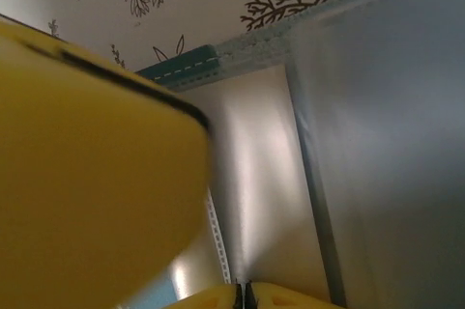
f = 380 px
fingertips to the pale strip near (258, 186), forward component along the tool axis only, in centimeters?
0.6 centimeters more.
